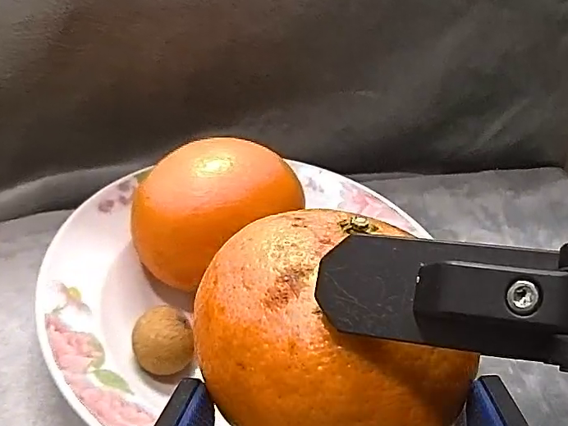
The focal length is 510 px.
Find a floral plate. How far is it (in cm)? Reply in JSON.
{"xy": [93, 285], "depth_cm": 18.7}
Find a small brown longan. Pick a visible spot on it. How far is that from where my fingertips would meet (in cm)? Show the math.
Where the fingertips would meet: at (340, 386), depth ≈ 13.1 cm
Small brown longan: at (161, 337), depth ≈ 17.2 cm
Ahead = object depth - fingertip depth = 17.2 - 13.1 = 4.1 cm
Right of the fingertips ≈ -6.5 cm
Down from the fingertips ≈ -0.5 cm
Distance = √(ahead² + right² + down²) = √(4.1² + (-6.5)² + (-0.5)²) = 7.7 cm
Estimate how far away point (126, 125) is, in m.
0.240
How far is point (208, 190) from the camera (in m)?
0.184
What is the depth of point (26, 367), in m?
0.170
